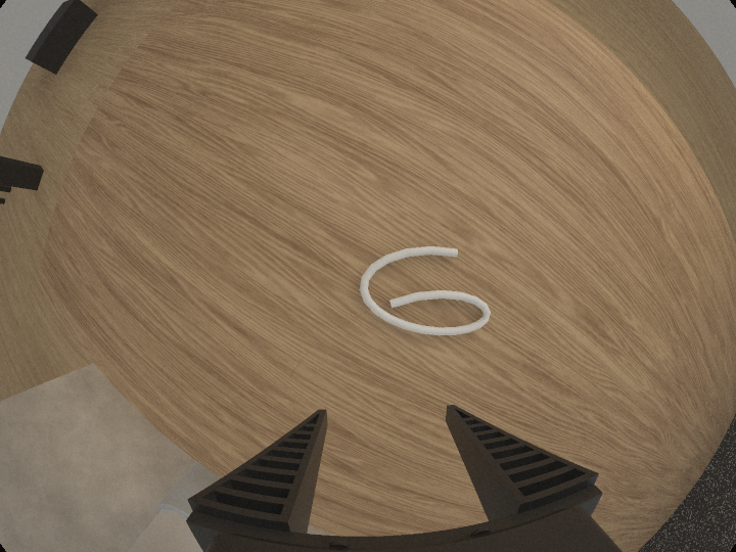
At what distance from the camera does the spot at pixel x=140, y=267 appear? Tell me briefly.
From where the picture was taken, the spot at pixel x=140, y=267 is about 20.2 cm away.
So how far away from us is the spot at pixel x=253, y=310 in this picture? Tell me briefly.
The z-distance from the camera to the spot at pixel x=253, y=310 is 20.2 cm.
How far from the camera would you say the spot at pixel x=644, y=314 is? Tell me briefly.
In this image, the depth of the spot at pixel x=644, y=314 is roughly 19.5 cm.
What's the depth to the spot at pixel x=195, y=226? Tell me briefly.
The spot at pixel x=195, y=226 is at a depth of 19.9 cm.
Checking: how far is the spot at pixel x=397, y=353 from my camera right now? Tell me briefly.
From where the picture was taken, the spot at pixel x=397, y=353 is about 20.1 cm away.
